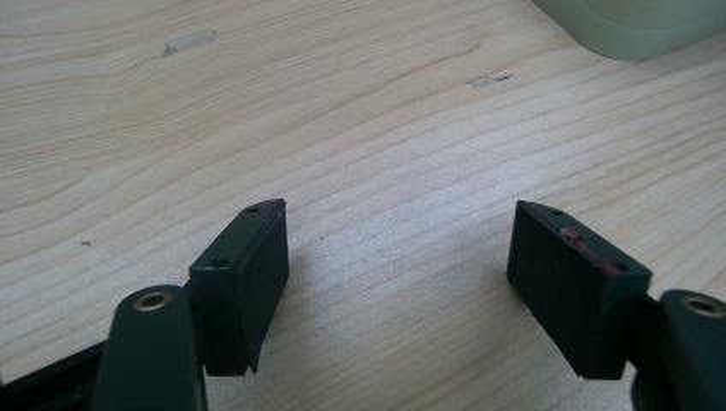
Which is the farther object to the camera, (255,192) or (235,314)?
(255,192)

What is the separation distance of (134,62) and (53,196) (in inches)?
2.52

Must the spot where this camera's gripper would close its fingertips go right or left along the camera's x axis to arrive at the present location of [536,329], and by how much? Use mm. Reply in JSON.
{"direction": "right", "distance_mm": 37}

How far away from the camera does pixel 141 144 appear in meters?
0.13

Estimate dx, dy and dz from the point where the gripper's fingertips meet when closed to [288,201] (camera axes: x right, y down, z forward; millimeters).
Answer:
(-33, -9, 5)

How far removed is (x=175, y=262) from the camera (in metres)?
0.11

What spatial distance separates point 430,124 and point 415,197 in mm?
32

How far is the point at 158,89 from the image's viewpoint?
143mm

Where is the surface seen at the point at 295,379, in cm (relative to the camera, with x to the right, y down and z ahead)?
(-1.7, 4.4, 9.3)

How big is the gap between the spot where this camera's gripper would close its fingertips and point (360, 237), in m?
0.01

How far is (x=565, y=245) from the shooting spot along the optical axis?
0.222 feet

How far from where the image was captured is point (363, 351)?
0.10 meters

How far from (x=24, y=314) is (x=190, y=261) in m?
0.04

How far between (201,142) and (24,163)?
0.06 metres

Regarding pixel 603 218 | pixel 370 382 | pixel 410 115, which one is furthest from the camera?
pixel 410 115

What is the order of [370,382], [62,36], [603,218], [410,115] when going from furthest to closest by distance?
[62,36], [410,115], [603,218], [370,382]

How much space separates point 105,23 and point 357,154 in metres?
0.13

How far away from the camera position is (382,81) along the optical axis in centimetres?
14.5

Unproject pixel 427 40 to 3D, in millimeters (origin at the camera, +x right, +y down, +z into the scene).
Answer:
(27, -71, 158)

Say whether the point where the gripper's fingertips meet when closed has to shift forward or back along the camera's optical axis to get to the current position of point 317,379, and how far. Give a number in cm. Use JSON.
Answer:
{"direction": "back", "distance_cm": 2.0}

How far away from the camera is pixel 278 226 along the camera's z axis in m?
0.08

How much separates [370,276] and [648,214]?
0.09m

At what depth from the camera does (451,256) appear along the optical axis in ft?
0.36

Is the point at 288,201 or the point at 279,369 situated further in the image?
the point at 288,201

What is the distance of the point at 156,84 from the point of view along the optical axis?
0.473 feet

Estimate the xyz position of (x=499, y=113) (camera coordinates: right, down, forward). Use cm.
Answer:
(5.0, -3.4, 13.7)

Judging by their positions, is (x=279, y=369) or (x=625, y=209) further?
(x=625, y=209)
